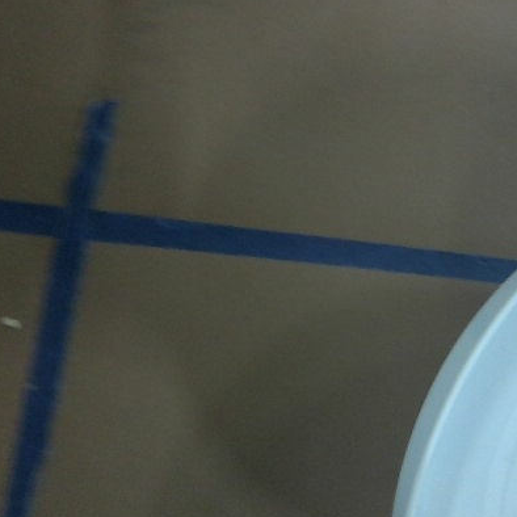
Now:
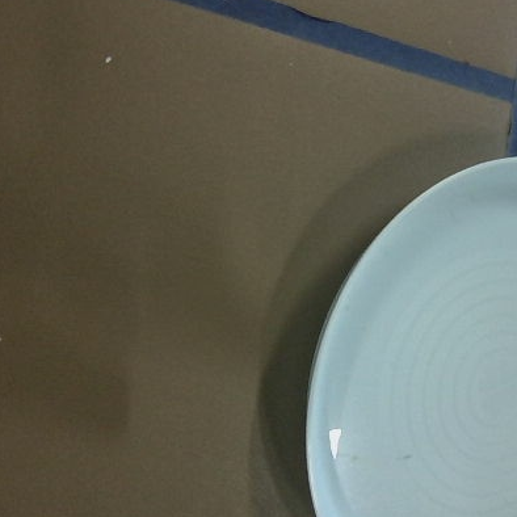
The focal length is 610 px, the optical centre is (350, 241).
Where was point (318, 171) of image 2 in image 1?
out of view
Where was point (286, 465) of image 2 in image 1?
out of view
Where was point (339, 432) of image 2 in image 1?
out of view
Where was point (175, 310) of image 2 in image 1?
out of view
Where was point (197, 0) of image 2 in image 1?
out of view
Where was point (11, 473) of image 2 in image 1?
out of view
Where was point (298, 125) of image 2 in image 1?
out of view
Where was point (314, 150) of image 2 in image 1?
out of view
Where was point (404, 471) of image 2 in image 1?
out of view
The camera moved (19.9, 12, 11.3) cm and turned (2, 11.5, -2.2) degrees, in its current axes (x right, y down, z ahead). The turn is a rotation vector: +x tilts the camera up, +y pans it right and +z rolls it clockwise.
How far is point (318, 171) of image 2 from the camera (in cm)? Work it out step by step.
Same point in image 1: out of view, so can't triangulate
Depth by eye ≈ 21.2 cm
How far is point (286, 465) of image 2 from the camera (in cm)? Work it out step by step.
Same point in image 1: out of view, so can't triangulate
Depth by eye ≈ 21.2 cm
